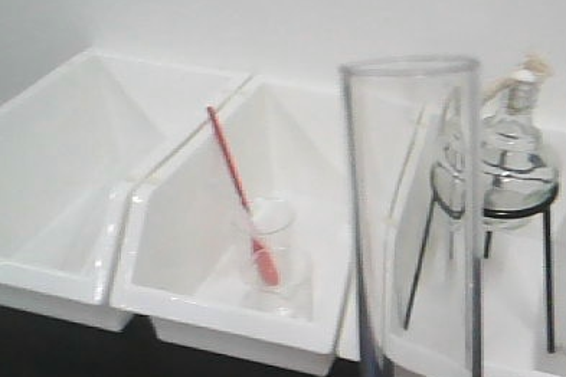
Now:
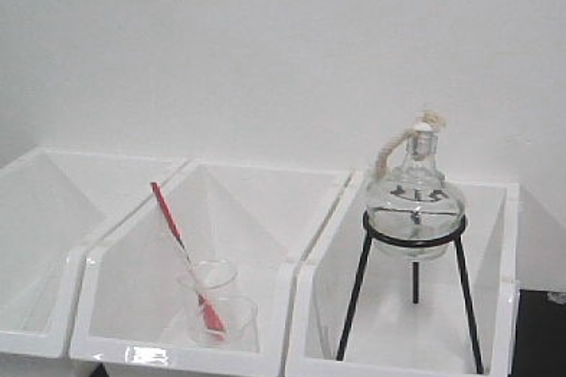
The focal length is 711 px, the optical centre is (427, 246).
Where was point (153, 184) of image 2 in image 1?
[208, 109]
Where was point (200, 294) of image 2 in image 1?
[255, 239]
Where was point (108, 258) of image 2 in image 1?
[156, 198]
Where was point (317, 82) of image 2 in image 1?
out of view
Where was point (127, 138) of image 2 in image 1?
[183, 47]
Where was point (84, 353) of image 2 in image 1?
[126, 303]
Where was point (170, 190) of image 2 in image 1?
[228, 115]
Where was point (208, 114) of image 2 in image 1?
[271, 27]
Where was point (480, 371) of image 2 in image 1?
[552, 351]
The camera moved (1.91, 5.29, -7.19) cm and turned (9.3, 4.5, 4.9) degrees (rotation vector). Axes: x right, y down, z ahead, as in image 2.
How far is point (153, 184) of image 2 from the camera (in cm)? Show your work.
In image 1: (208, 109)
Lens distortion: small
Without the rotation = (208, 109) rotated by (-9.3, -4.5, -4.9) degrees = (143, 246)
Shift in y = 246 - 184 = 62 px
Pixels from centre = 246 - 246 = 0 px
Depth = (focal length * move down - pixels from centre * move ahead) / shift = (711 * 5.29 - 0 * (-7.19)) / 62 = (3761.19 - 0) / 62 = 3761.19 / 62 = 60.7 cm
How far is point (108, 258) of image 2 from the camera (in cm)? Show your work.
In image 1: (156, 198)
Lens distortion: small
Without the rotation = (156, 198) rotated by (-9.3, -4.5, -4.9) degrees = (90, 341)
Shift in y = 341 - 258 = 83 px
Pixels from centre = 341 - 246 = 95 px
Depth = (focal length * move down - pixels from centre * move ahead) / shift = (711 * 5.29 - 95 * (-7.19)) / 83 = (3761.19 - (-683.05)) / 83 = 4444.24 / 83 = 53.5 cm
